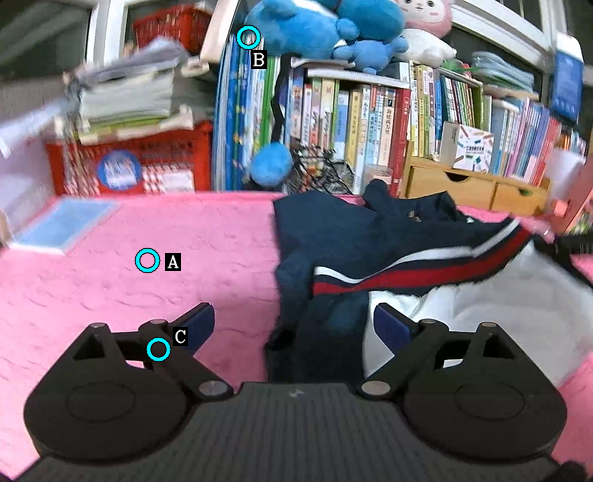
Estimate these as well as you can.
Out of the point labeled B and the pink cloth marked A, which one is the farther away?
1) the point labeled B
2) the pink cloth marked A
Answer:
1)
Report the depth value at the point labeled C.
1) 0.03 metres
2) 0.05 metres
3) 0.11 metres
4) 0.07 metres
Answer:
4)
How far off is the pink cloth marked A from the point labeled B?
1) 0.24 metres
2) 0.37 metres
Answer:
2)
